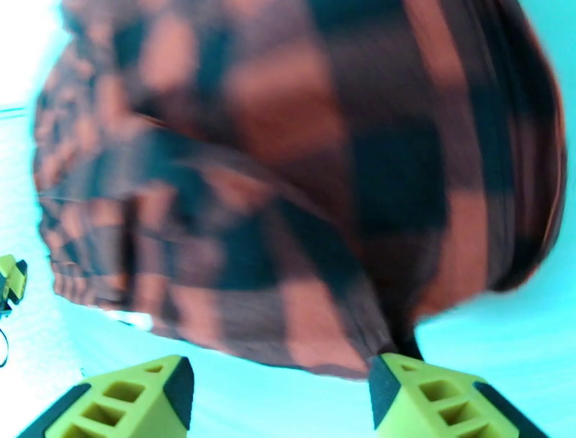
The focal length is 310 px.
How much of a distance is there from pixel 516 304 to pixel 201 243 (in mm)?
145

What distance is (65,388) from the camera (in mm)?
547

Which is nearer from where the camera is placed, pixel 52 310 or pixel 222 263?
pixel 222 263

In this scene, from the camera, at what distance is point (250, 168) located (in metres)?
0.13

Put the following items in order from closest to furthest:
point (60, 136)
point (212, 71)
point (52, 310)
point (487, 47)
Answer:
point (487, 47) → point (212, 71) → point (60, 136) → point (52, 310)

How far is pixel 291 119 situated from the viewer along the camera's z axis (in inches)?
4.55

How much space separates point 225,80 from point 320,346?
12.5 cm

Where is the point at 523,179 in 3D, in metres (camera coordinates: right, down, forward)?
(0.082, -0.015, 0.078)

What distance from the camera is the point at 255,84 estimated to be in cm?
12.0

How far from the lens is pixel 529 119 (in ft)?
0.24

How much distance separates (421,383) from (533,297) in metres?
0.07

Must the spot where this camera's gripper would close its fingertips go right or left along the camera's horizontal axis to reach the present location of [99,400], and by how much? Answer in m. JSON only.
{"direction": "left", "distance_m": 0.050}

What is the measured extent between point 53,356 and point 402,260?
86.5 centimetres

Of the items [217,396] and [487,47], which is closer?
[487,47]

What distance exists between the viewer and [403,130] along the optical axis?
0.318 feet

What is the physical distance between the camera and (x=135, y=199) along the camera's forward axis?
17.2 cm

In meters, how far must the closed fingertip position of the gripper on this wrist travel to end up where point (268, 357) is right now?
0.04

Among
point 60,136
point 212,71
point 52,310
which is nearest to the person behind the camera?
point 212,71

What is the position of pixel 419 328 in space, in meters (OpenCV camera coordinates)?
(0.057, 0.046, 0.115)

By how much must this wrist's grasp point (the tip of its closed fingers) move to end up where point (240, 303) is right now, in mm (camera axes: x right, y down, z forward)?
(-23, -13, 40)

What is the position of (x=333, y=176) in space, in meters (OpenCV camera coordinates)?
(0.018, -0.017, 0.113)

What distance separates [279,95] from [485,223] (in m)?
0.09

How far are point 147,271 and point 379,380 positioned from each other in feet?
0.54

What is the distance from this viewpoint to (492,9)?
0.219 ft

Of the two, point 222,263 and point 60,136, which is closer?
point 222,263

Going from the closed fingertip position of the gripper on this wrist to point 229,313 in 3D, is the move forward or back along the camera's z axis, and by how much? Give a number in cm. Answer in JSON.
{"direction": "forward", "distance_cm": 4.4}

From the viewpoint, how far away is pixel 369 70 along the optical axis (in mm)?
96
